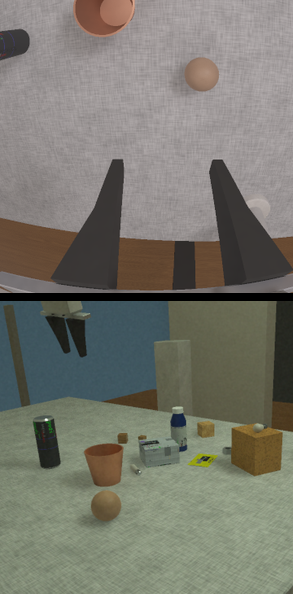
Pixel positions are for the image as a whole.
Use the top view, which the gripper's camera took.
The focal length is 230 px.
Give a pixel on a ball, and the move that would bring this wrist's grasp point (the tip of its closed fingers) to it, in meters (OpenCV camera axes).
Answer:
(201, 74), offset (0.071, -0.118, 0.209)

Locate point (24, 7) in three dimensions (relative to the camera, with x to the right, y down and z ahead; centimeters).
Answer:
(-23.8, -26.9, 35.1)

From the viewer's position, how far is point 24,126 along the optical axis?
480mm

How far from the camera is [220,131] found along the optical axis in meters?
0.429

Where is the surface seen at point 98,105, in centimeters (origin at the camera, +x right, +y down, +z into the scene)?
(-9.2, -7.7, 43.5)

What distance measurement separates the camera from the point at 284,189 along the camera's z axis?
1.556ft

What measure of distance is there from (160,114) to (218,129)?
0.380 ft

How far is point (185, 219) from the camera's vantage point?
55.1 centimetres

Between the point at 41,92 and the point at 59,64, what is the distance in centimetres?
7.5

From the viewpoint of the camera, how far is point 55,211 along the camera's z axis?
23.67 inches

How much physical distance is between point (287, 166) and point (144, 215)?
36.1 cm

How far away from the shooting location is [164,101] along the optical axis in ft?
1.361

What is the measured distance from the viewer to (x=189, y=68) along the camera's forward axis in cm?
34.0

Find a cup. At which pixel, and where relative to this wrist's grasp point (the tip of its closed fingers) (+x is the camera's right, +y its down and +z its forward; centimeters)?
[103, 15], offset (-8.5, -23.3, 22.8)

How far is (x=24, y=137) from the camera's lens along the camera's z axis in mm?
494

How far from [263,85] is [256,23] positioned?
0.376ft
